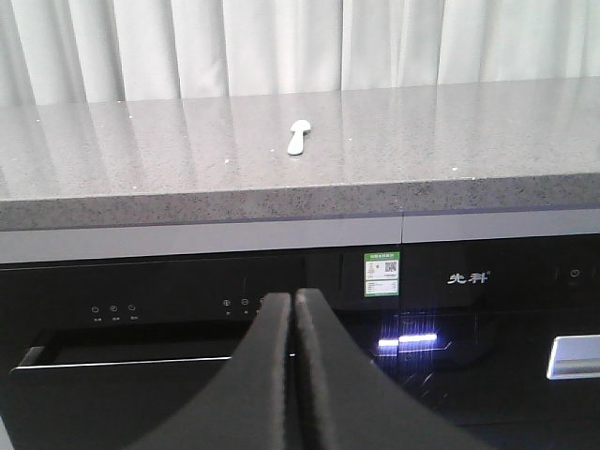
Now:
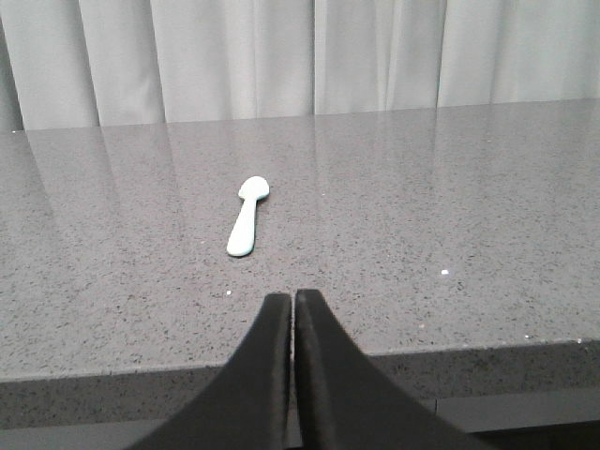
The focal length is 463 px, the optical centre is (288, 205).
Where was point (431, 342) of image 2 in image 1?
[397, 179]
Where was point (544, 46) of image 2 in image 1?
[521, 37]
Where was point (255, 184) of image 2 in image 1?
[301, 123]
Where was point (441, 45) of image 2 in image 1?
[439, 36]
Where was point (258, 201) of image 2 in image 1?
[304, 132]
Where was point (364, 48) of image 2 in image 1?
[380, 39]
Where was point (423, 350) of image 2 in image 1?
[392, 182]
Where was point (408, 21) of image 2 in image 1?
[414, 18]
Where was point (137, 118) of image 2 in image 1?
[208, 92]
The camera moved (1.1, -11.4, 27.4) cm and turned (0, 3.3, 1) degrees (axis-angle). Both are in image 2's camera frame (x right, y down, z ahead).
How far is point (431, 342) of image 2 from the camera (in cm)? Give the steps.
Same point in image 1: (397, 179)
Lens distortion: small
Corrected for the turn = (397, 179) rotated by (0, -3.3, -1) degrees = (369, 178)
Shift in y = 178 − 342 = -164 px
Pixels from centre = 178 − 205 = -27 px
Depth = (focal length × move down − pixels from centre × move ahead) ÷ shift = (463 × (-11.4) − (-27) × 27.4) ÷ (-164) = (-5278.2 − (-739.8)) ÷ (-164) = -4538.4 ÷ (-164) = 27.7 cm
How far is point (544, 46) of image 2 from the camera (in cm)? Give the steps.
Same point in image 1: (521, 37)
Lens distortion: small
Corrected for the turn = (521, 37) rotated by (0, -3.3, -1) degrees = (486, 38)
Shift in x = 486 − 544 = -58 px
Pixels from centre = 486 − 288 = 198 px
Depth = (focal length × move right − pixels from centre × move ahead) ÷ shift = (463 × 1.1 − 198 × 27.4) ÷ (-58) = (509.3 − 5425.2) ÷ (-58) = -4915.9 ÷ (-58) = 84.8 cm
